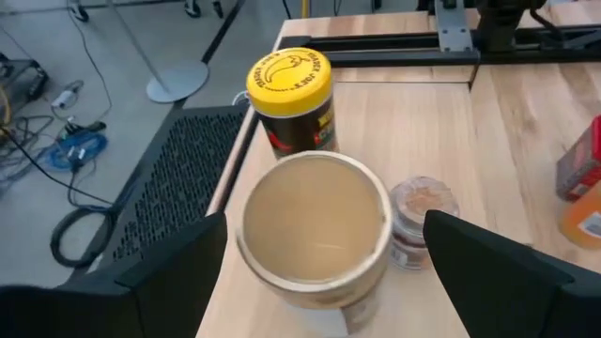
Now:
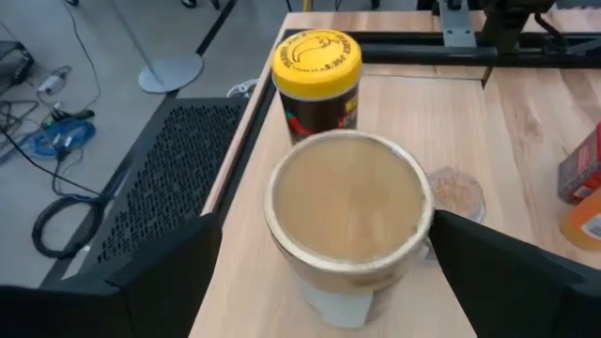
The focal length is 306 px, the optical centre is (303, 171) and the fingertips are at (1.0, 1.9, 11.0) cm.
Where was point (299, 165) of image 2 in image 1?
[267, 190]
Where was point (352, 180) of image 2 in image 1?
[319, 203]
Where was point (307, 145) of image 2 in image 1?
[275, 168]
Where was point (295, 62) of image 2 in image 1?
[267, 82]
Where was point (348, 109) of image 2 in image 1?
[323, 123]
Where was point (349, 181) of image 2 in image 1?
[316, 204]
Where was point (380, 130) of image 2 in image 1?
[368, 137]
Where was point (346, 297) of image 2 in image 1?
[318, 312]
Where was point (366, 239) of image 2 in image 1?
[329, 261]
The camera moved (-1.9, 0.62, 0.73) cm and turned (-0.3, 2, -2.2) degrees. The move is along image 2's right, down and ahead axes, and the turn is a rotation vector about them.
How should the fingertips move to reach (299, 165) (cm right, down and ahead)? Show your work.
Match in image 1: (267, 190)
Lens distortion: small
Without the rotation = (267, 190) rotated by (0.3, -2, 2.2) degrees = (255, 187)
Disparity in x = 255 - 299 = -44 px
Pixels from centre = 255 - 303 = -48 px
Depth = (focal length * move right - pixels from centre * move ahead) / disparity = (306 * (-1.9) - (-48) * 0.73) / (-44) = (-581.4 - (-35.04)) / (-44) = -546.36 / (-44) = 12.4 cm
Right of the camera = (x - centre x) * depth / focal length = (299 - 303) * 12.4 / 306 = -0.2 cm
Down from the camera = (y - centre y) * depth / focal length = (165 - 171) * 12.4 / 306 = -0.2 cm
From the fingertips = (right, down, depth) - fingertips = (-0.2, -0.2, 12.4) - (1.0, 1.9, 11.0) = (-1.2, -2.1, 1.4) cm
Between the fingers? no
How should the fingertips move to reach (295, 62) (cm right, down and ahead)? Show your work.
Match in image 1: (267, 82)
Lens distortion: small
Without the rotation = (267, 82) rotated by (0.3, -2, 2.2) degrees = (260, 78)
Disparity in x = 260 - 295 = -35 px
Pixels from centre = 260 - 303 = -43 px
Depth = (focal length * move right - pixels from centre * move ahead) / disparity = (306 * (-1.9) - (-43) * 0.73) / (-35) = (-581.4 - (-31.39)) / (-35) = -550.01 / (-35) = 15.7 cm
Right of the camera = (x - centre x) * depth / focal length = (295 - 303) * 15.7 / 306 = -0.4 cm
Down from the camera = (y - centre y) * depth / focal length = (62 - 171) * 15.7 / 306 = -5.6 cm
From the fingertips = (right, down, depth) - fingertips = (-0.4, -5.6, 15.7) - (1.0, 1.9, 11.0) = (-1.4, -7.5, 4.7) cm
Between the fingers? no
